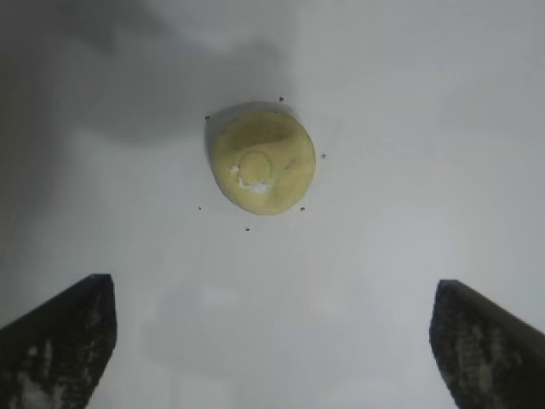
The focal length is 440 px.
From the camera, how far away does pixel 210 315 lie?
0.926 feet

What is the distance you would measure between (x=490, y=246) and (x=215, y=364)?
188 millimetres

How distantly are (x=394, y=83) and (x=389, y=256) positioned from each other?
0.343 ft

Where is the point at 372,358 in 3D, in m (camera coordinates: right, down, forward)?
(0.062, 0.104, 0.281)

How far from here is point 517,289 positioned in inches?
10.70

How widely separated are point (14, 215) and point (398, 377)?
265 millimetres

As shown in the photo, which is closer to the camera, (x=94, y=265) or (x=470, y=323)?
(x=470, y=323)

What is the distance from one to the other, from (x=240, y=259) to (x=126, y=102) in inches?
4.70

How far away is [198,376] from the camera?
0.943 ft

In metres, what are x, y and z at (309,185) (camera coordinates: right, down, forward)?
(0.021, -0.006, 0.261)

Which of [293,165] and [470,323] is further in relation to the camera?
[293,165]

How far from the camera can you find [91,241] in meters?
0.279

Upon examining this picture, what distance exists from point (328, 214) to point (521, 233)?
0.117m

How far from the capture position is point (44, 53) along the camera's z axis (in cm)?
26.6

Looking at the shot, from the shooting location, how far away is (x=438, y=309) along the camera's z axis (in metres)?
0.119

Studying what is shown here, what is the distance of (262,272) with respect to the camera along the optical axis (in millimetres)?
277

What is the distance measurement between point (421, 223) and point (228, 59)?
15.4cm

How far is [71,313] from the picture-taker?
96 millimetres

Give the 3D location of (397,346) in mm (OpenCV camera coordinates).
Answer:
(78, 96, 279)

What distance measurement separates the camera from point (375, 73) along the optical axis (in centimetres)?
25.9
